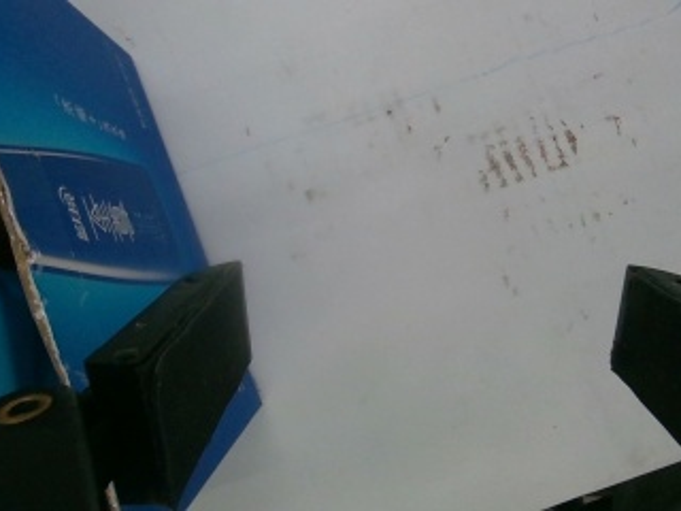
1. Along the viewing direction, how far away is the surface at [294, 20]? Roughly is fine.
0.31 m.
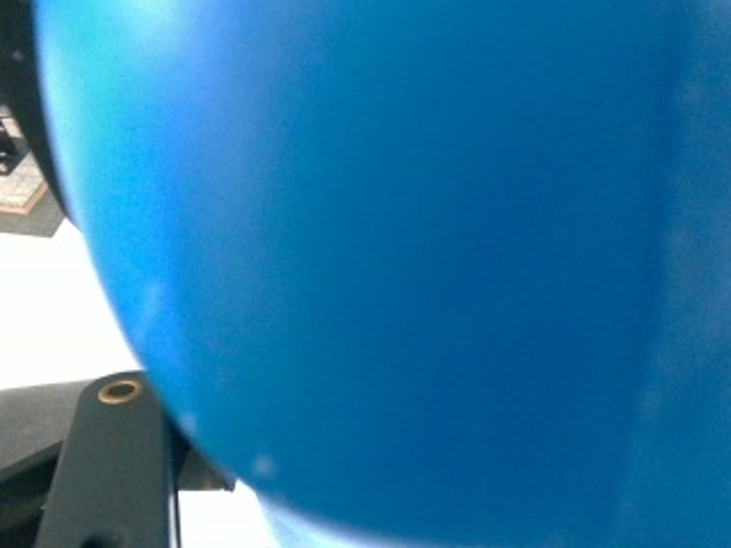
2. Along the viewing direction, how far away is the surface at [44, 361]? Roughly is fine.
1.05 m.
